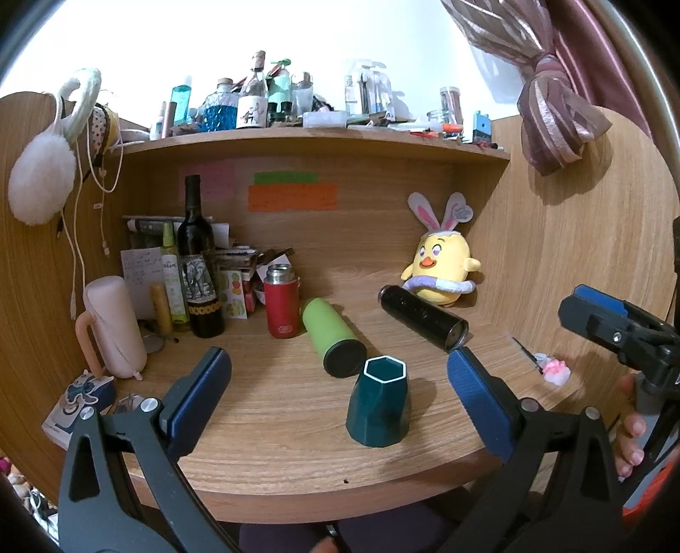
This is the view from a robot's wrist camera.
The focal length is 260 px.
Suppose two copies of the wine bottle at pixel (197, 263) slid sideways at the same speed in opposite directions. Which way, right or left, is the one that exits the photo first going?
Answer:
Left
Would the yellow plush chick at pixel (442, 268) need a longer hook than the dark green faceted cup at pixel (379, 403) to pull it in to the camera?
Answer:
Yes
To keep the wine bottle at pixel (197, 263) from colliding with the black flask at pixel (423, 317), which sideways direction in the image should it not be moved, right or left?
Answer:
Right
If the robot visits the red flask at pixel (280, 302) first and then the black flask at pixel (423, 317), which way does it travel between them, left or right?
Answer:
Right
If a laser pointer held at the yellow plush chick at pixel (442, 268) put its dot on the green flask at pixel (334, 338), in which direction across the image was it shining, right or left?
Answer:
Left
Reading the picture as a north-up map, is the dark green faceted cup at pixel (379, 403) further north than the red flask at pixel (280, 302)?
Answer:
No
